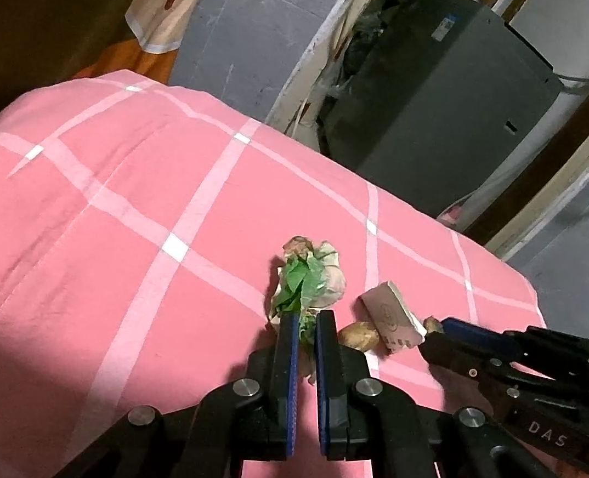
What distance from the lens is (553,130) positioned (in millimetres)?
876

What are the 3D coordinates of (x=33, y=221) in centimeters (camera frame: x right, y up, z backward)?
(-8.6, 0.6, -8.6)

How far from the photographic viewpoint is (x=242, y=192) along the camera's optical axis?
0.554 ft

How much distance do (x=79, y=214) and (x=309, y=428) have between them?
0.380 ft

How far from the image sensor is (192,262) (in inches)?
5.02

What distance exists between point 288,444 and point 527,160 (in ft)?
4.16

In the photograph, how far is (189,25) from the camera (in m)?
0.45

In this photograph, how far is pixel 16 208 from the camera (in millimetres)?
82

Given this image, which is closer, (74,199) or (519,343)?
(74,199)

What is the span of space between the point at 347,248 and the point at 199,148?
0.337 ft

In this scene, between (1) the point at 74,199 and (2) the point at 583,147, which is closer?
(1) the point at 74,199

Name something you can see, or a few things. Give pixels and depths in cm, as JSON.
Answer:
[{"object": "pink checked bedcover", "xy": [81, 222], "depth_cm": 10.3}, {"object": "crumpled green-and-white wrapper", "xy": [312, 282], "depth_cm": 13.1}, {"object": "grey cabinet", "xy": [438, 96], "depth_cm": 88.0}]

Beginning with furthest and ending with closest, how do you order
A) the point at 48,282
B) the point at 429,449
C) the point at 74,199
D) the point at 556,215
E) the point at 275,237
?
the point at 556,215 > the point at 275,237 > the point at 74,199 > the point at 48,282 > the point at 429,449

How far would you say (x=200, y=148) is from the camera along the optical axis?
16.9 cm

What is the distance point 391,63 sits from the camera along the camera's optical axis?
104.9 cm

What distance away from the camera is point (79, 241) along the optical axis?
9.9cm

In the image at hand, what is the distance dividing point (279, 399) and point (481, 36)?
3.432 feet

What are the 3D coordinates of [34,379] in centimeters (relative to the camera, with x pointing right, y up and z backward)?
(-7.2, -3.9, -6.7)
